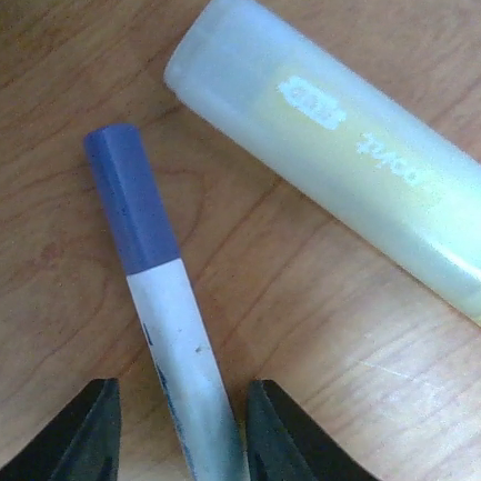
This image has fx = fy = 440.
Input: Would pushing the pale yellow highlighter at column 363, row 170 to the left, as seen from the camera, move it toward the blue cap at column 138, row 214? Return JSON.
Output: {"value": "yes"}
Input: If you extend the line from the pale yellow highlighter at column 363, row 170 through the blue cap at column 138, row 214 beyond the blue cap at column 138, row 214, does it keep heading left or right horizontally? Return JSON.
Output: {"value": "left"}
